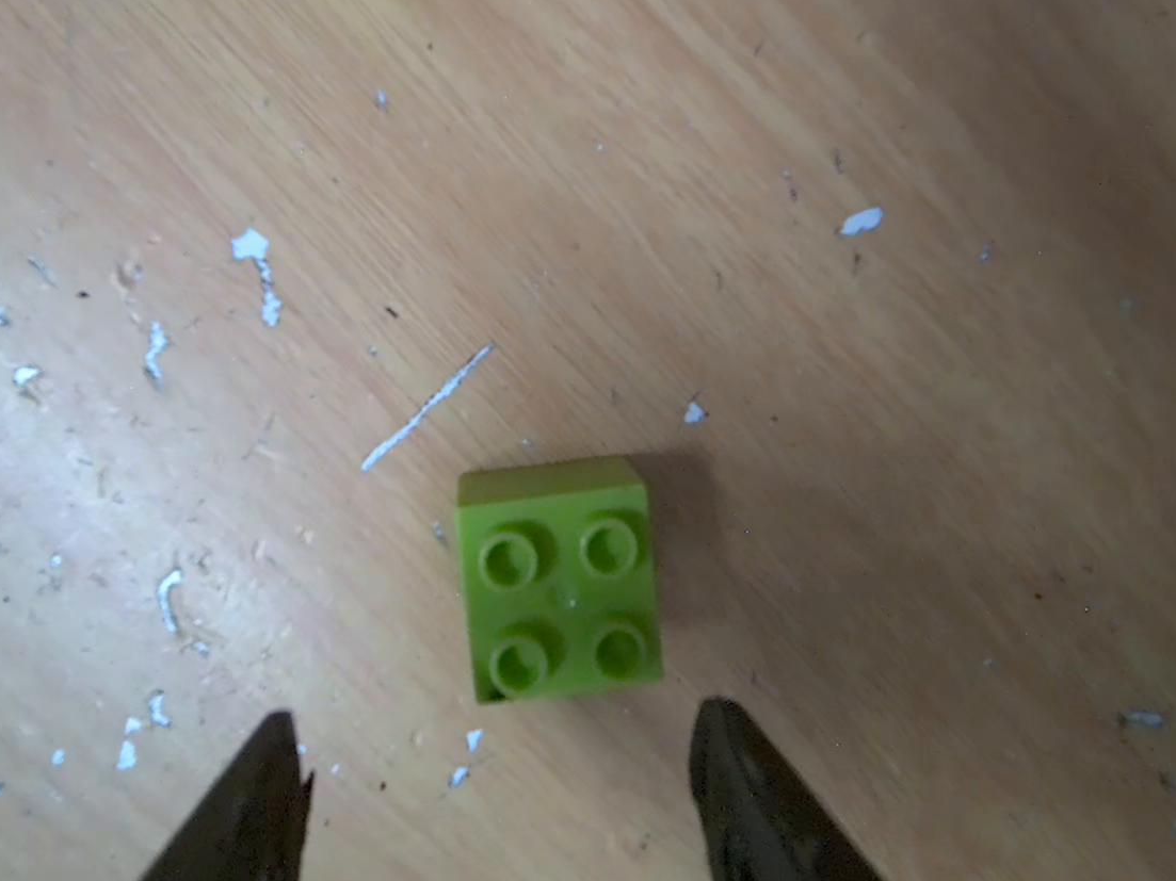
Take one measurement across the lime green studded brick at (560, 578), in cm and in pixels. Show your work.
Real span ≈ 3.1 cm
Endpoints: (464, 589), (655, 569)
Span in pixels = sqrt((655 - 464)^2 + (589 - 569)^2) = 192 px
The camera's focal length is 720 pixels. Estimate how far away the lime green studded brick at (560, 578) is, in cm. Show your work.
Depth = focal length * real span / span in pixels = 720 * 3.1 / 192 = 11.6 cm
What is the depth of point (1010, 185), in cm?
13.4
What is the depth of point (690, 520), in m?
0.137
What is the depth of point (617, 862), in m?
0.142
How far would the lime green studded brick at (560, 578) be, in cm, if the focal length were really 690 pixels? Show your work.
Depth = focal length * real span / span in pixels = 690 * 3.1 / 192 = 11.1 cm
